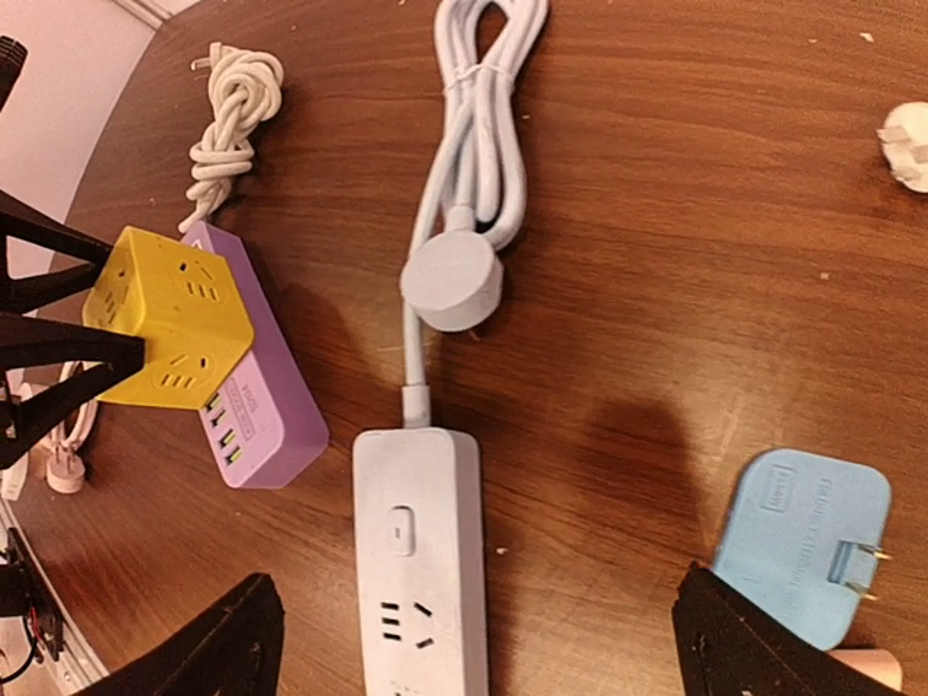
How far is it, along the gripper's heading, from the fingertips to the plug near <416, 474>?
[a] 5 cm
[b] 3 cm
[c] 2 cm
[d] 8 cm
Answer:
d
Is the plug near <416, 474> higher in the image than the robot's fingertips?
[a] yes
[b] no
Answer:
a
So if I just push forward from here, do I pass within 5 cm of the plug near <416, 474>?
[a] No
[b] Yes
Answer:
b
